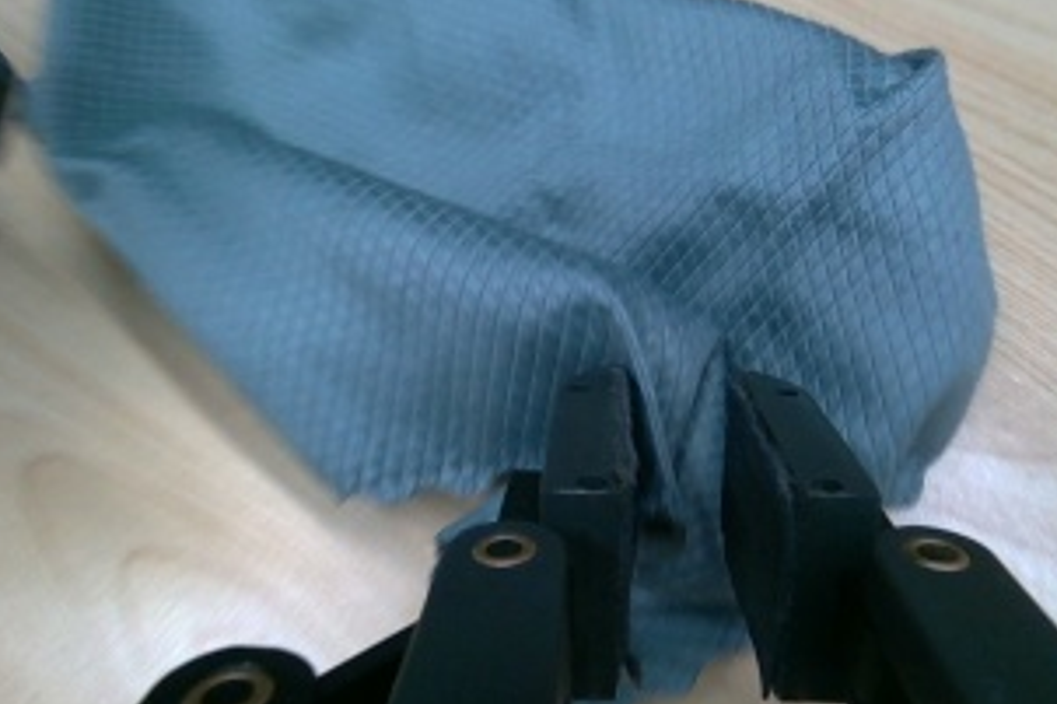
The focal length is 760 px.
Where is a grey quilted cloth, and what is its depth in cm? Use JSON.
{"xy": [442, 138], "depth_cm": 16.1}
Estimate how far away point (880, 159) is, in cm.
11.5
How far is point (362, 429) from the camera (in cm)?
11.5
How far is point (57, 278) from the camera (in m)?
0.161
